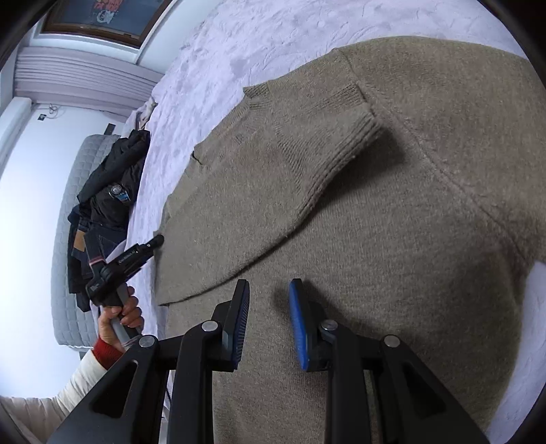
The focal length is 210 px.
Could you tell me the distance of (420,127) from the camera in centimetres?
8.3

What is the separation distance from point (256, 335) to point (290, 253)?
0.071 m

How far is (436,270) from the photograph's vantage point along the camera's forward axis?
0.240 ft

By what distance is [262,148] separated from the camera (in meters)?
0.176

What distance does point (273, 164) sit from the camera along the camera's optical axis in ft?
0.537

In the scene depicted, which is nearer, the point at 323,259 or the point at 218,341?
the point at 218,341

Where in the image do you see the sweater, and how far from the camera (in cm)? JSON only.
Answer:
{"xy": [375, 205], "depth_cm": 10.2}

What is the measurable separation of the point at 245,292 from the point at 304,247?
47 mm

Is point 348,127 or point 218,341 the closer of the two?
point 218,341

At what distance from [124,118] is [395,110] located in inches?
96.24

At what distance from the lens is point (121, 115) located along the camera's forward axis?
1.536 meters

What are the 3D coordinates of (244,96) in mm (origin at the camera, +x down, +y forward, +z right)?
(-155, 201, -26)

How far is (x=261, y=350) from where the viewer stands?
14.2 cm

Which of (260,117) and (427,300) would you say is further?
(260,117)

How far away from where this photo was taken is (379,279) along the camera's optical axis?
9.5 centimetres

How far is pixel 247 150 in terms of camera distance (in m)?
0.192

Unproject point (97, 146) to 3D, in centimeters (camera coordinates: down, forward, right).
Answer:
(-71.3, 119.6, -141.4)

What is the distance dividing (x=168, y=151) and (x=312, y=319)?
0.472 m
